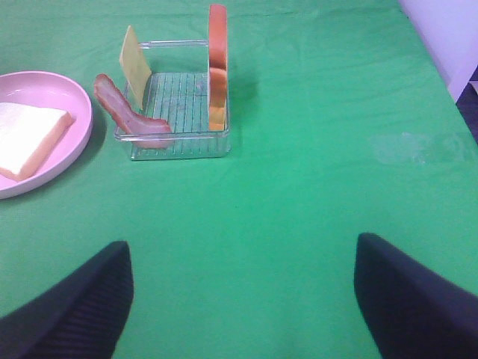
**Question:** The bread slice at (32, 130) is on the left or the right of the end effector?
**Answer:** Left.

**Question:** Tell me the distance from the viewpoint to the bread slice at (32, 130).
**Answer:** 45 cm.

